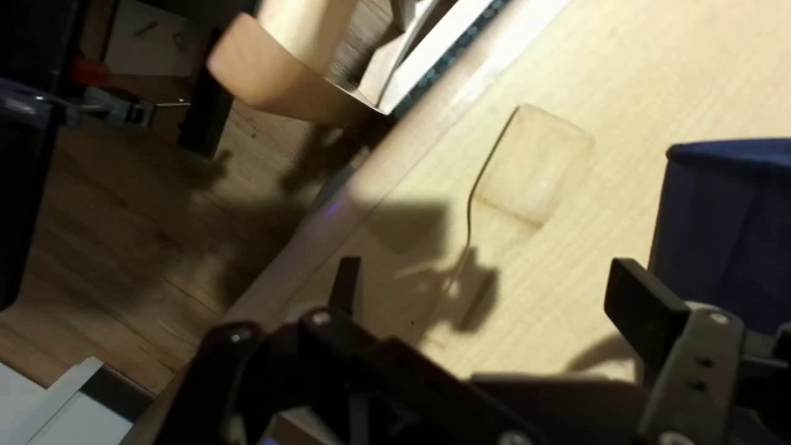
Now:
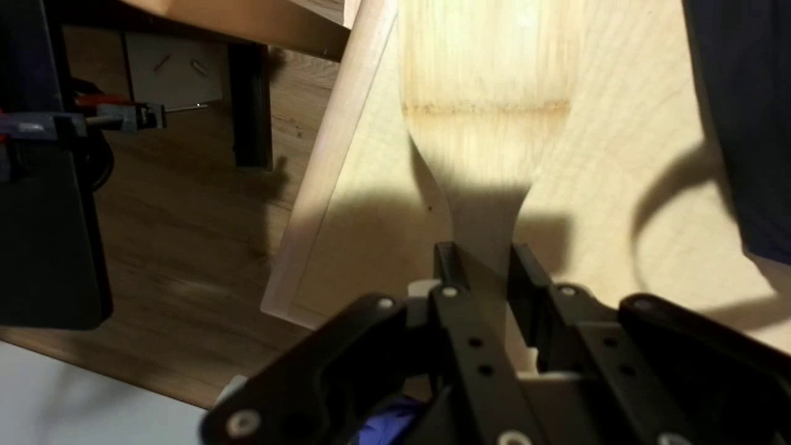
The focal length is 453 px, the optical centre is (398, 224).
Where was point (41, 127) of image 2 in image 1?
[32, 111]
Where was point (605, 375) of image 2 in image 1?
on the gripper
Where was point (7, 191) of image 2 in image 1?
out of view
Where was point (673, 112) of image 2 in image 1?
hidden
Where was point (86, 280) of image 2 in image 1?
[2, 263]
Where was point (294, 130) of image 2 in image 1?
[249, 129]
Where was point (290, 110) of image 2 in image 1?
[252, 110]
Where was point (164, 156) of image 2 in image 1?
hidden
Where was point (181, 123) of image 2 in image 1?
[131, 79]
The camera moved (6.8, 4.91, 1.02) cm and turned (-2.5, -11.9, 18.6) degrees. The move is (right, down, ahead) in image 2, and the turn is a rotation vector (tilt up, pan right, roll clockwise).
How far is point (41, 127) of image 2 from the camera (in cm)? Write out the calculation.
Same point in image 1: (32, 111)
Lens distortion: small
Corrected for the turn = (32, 111) rotated by (2.5, 11.9, -18.6) degrees = (147, 200)
Parallax in x = 147 − 41 = 106 px
Pixels from centre = 147 − 398 = -251 px
Depth = (focal length × move right − pixels from centre × move ahead) ÷ parallax = (453 × 6.8 − (-251) × 1.02) ÷ 106 = (3080.4 − (-256.02)) ÷ 106 = 3336.42 ÷ 106 = 31.5 cm
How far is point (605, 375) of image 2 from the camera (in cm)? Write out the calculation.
Same point in image 1: it moves with the camera, so can't triangulate
Estimated depth ≈ 8.7 cm
